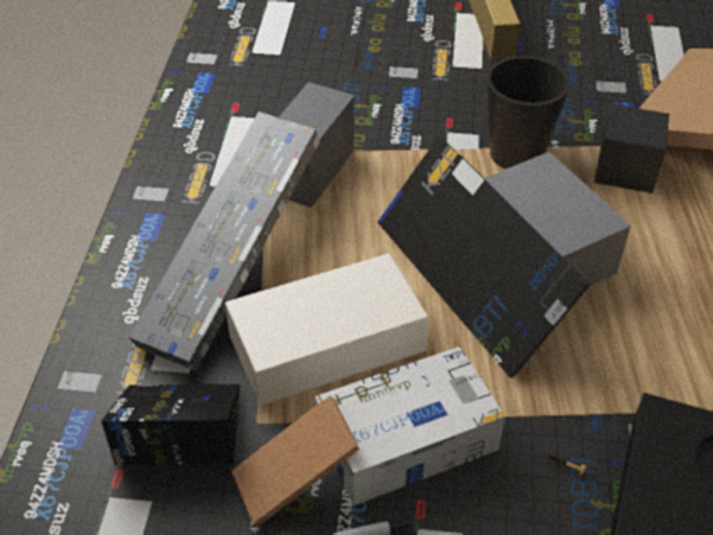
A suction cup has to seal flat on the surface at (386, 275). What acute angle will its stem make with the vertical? 0°.
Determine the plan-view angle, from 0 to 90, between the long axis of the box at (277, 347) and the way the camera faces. 67°.
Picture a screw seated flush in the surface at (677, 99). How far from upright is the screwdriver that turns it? 20°.
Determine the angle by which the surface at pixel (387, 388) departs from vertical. 90°.
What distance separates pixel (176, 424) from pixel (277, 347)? 3 in.
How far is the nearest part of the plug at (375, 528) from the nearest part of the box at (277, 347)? 4 in.
